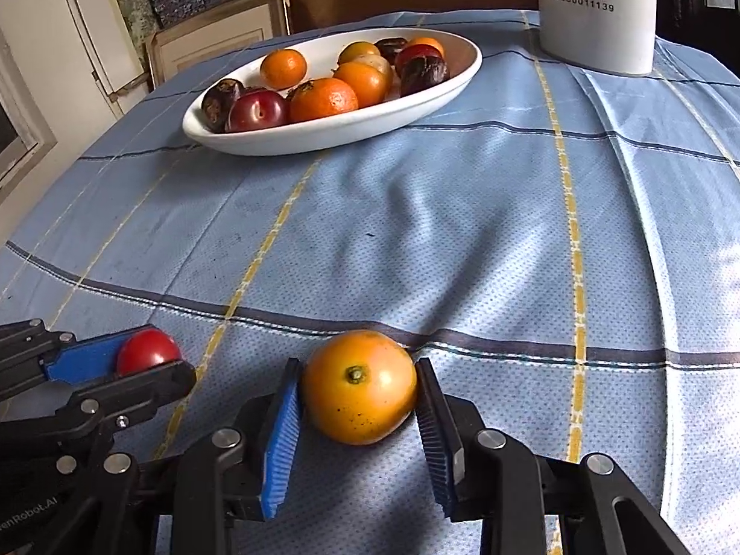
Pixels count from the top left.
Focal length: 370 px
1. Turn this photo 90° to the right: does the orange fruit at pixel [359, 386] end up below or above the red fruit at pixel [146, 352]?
Below.
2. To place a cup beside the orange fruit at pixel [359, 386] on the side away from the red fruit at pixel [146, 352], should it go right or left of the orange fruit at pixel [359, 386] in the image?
Right.
